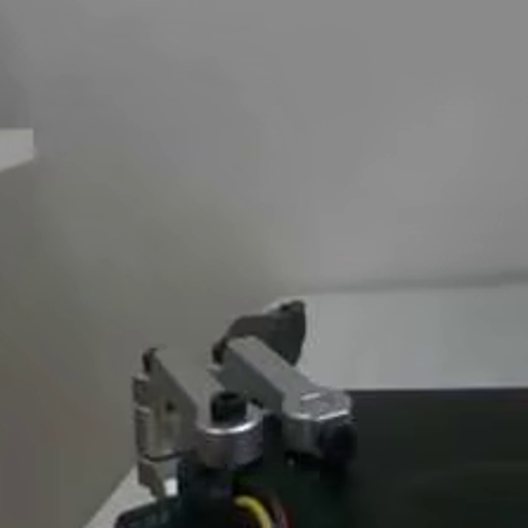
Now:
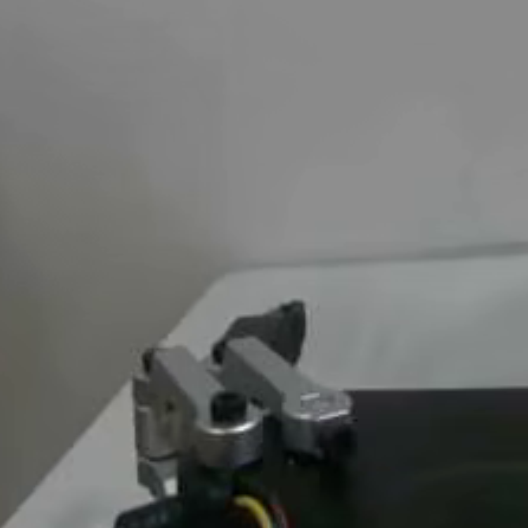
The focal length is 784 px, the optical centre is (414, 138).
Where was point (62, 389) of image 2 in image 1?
[111, 413]
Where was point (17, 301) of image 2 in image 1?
[67, 324]
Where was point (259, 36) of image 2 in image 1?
[307, 55]
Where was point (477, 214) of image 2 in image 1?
out of view
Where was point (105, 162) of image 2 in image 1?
[153, 184]
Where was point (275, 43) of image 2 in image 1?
[324, 62]
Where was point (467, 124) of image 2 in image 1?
[521, 142]
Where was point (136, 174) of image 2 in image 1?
[184, 195]
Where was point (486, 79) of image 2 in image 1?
out of view
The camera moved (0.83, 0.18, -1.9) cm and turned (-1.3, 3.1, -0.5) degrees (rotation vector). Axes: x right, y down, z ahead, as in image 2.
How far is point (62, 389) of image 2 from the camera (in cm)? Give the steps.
Match in image 1: (111, 413)
Lens distortion: small
Corrected for the turn = (111, 413) rotated by (1.3, -3.1, 0.5) degrees = (61, 396)
Shift in y = 396 − 389 = 7 px, too small to triangulate
Estimated depth ≈ 82.8 cm
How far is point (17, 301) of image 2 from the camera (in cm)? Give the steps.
Match in image 1: (67, 324)
Lens distortion: small
Corrected for the turn = (67, 324) rotated by (1.3, -3.1, 0.5) degrees = (15, 307)
Shift in y = 307 − 301 = 6 px, too small to triangulate
Estimated depth ≈ 80.4 cm
